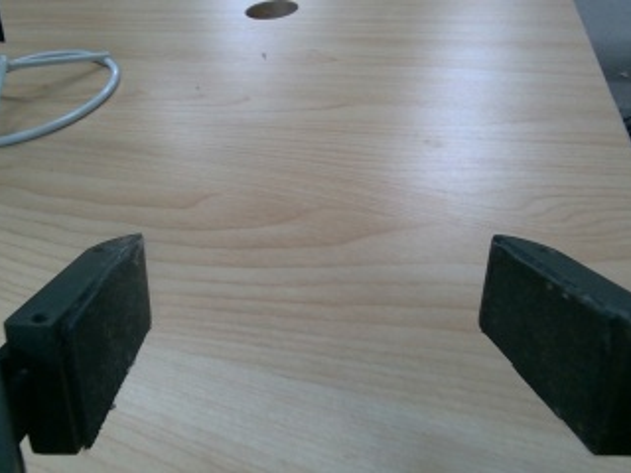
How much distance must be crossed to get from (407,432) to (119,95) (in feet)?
0.926

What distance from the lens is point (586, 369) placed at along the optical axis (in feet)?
0.246

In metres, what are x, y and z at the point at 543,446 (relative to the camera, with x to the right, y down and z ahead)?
(0.068, 0.063, 0.134)

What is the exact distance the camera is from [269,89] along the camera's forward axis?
28.8 centimetres

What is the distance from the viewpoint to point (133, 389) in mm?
147

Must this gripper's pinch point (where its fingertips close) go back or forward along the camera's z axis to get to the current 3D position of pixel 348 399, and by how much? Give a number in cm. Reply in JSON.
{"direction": "forward", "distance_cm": 3.2}

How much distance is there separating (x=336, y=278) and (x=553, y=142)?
14.6 cm

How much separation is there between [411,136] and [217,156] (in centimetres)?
10.8

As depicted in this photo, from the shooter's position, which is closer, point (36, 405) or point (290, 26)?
point (36, 405)

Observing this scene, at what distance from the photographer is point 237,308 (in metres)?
0.169

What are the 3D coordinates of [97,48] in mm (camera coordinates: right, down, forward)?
(-190, -164, 356)

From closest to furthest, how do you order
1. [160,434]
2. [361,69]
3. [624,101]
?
[160,434], [361,69], [624,101]

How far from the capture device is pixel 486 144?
236mm

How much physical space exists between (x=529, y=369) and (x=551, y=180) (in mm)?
154

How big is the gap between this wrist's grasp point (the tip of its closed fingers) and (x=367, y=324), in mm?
60

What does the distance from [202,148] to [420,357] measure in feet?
0.543

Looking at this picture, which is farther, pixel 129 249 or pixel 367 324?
pixel 367 324

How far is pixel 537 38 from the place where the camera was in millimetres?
321

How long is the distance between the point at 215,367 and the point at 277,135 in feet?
0.480

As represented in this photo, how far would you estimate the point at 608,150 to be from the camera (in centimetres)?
22.9

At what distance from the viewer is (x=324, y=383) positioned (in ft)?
0.485

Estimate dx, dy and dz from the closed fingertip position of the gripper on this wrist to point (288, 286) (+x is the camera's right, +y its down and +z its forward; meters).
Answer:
(-0.011, 0.012, 0.063)

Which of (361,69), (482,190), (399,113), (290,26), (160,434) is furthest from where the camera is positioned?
(290,26)

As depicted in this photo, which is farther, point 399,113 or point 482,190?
point 399,113

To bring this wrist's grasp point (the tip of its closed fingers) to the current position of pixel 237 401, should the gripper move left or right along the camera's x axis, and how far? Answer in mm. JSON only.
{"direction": "left", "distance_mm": 26}

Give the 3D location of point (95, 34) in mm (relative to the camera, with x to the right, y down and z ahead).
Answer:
(-204, -188, 379)

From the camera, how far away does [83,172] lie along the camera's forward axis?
234mm
